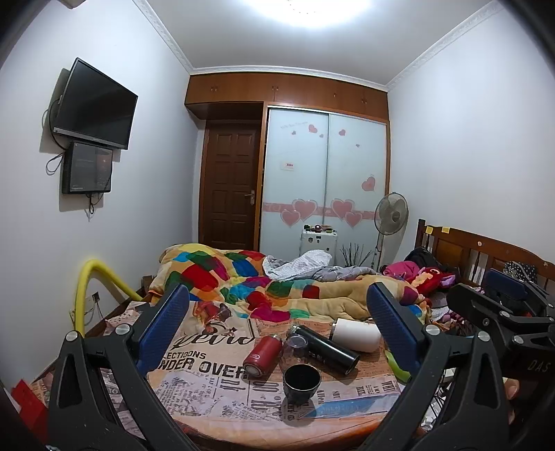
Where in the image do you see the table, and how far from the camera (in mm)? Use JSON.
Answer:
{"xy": [215, 398], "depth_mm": 323}

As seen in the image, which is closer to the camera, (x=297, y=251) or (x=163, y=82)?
(x=163, y=82)

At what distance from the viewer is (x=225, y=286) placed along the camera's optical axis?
997 mm

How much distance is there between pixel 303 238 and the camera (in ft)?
6.933

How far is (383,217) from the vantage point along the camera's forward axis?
1.850 m

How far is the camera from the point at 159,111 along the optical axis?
64.92 inches

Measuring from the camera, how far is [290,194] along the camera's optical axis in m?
2.358

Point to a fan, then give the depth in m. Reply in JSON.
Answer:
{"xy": [392, 215], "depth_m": 1.841}

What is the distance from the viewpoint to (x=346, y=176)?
231.3cm

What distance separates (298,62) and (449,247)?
7.824 feet

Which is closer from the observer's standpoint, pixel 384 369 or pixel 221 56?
pixel 384 369

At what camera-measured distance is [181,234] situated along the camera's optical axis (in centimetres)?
262.0

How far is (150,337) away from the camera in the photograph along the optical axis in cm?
7.2

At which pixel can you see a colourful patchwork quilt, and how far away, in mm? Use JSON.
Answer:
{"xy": [242, 277], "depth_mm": 1146}

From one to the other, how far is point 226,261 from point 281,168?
144.9cm

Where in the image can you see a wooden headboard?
[478, 250]

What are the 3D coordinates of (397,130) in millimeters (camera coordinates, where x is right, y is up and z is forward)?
(1390, 1081, 2027)

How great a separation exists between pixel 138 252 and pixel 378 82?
327.5cm

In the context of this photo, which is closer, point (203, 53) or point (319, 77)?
point (203, 53)

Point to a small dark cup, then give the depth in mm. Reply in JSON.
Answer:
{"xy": [300, 378], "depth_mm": 348}

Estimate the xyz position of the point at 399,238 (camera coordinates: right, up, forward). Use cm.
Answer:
(131.4, -16.5, 205.1)

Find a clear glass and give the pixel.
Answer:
(294, 348)

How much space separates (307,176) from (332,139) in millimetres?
520
